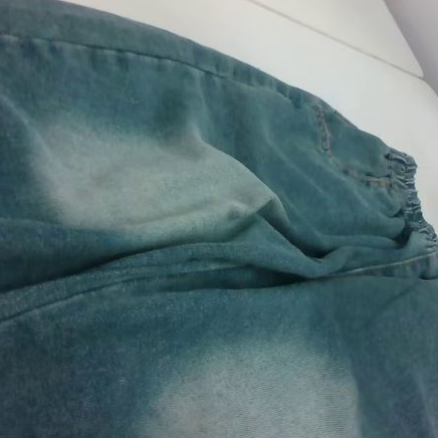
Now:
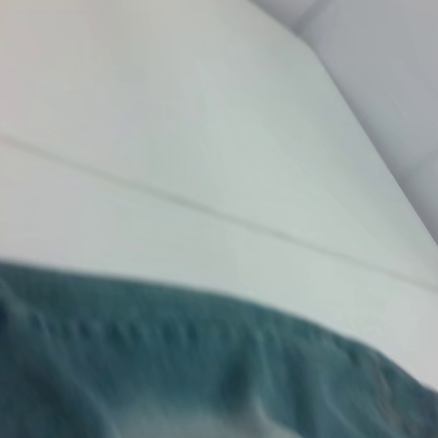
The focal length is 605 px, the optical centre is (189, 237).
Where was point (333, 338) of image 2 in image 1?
[277, 85]
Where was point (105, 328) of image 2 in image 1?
[20, 42]
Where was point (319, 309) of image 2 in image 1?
[263, 60]
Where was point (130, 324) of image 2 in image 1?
[50, 41]
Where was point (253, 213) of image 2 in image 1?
out of view
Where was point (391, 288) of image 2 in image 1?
[341, 52]
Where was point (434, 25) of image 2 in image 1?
out of view
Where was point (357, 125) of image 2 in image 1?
out of view
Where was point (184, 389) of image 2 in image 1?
[114, 111]
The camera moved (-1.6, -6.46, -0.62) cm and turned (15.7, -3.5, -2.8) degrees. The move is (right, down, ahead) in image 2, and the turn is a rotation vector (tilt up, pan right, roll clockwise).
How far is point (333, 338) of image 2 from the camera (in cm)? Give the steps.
Same point in image 1: (277, 85)
Lens distortion: small
With the camera's turn undone = (277, 85) rotated by (-15.7, 3.5, 2.8) degrees = (315, 258)
Shift in y = 258 − 338 = -80 px
Pixels from centre = 258 − 237 = 21 px
Depth = (focal length × move down − pixels from centre × move ahead) ÷ shift = (605 × (-6.46) − 21 × (-0.62)) ÷ (-80) = (-3908.3 − (-13.02)) ÷ (-80) = -3895.28 ÷ (-80) = 48.7 cm
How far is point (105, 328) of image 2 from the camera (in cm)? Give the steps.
Same point in image 1: (20, 42)
Lens distortion: small
With the camera's turn undone = (20, 42) rotated by (-15.7, 3.5, 2.8) degrees = (72, 209)
Shift in y = 209 − 328 = -119 px
Pixels from centre = 209 − 237 = -28 px
Depth = (focal length × move down − pixels from centre × move ahead) ÷ shift = (605 × (-6.46) − (-28) × (-0.62)) ÷ (-119) = (-3908.3 − 17.36) ÷ (-119) = -3925.66 ÷ (-119) = 33.0 cm
